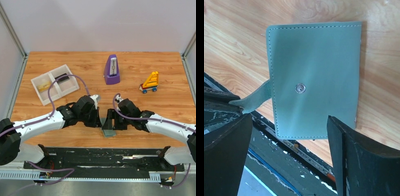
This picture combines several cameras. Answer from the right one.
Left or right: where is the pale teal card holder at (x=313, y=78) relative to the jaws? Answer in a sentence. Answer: The side of the gripper that the pale teal card holder at (x=313, y=78) is on is the right.
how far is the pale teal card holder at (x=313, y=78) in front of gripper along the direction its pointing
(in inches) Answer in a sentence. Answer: In the gripper's forward direction, the gap from the tips to the pale teal card holder at (x=313, y=78) measures 1.0 in.
